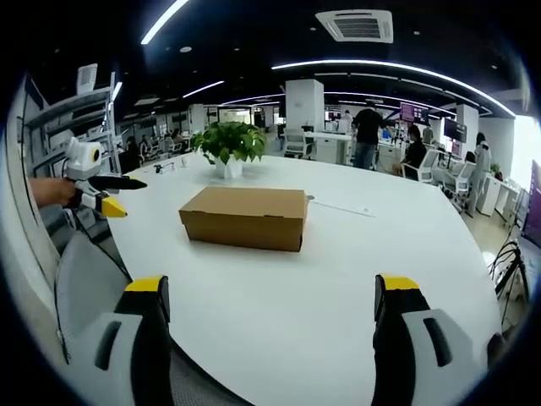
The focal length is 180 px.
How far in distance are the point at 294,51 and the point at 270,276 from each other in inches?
171.28

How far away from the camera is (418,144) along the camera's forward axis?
183.5 centimetres

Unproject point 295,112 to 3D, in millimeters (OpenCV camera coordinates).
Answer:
(804, -2879, 5360)

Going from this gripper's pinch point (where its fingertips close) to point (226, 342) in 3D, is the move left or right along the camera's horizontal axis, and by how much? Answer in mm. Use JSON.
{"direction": "left", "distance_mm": 79}

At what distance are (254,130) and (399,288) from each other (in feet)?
2.904

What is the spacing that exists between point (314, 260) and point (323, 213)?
0.216 metres

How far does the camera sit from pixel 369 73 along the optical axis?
349.0 cm

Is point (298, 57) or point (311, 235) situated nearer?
point (311, 235)

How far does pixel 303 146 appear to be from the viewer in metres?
3.402

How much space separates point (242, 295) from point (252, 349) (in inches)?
4.30

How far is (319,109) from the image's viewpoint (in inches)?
207.81

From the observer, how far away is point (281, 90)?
5380 millimetres

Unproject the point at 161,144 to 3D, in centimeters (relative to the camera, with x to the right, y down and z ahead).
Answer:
(-392.6, -199.1, 526.0)

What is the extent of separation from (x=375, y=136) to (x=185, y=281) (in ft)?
9.797

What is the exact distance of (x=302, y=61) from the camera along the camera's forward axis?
330.1cm

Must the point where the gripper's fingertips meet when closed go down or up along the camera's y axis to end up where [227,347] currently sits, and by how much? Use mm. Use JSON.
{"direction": "down", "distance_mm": 162}

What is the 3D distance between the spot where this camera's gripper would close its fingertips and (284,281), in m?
0.213

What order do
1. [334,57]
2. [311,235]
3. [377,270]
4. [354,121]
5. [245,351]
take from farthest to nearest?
1. [334,57]
2. [354,121]
3. [311,235]
4. [377,270]
5. [245,351]

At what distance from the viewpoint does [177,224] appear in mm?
504

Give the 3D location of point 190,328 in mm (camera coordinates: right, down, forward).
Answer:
(-131, 209, 212)

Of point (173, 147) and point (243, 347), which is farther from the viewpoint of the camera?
point (173, 147)

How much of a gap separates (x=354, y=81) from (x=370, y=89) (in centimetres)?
71.7

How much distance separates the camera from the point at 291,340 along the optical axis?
202 millimetres

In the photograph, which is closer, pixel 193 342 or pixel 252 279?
pixel 193 342

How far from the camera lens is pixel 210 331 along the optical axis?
21.3 cm

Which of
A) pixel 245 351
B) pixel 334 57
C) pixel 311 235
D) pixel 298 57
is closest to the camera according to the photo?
pixel 245 351

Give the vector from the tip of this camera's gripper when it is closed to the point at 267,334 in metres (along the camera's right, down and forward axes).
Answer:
(-0.017, 0.148, 0.086)
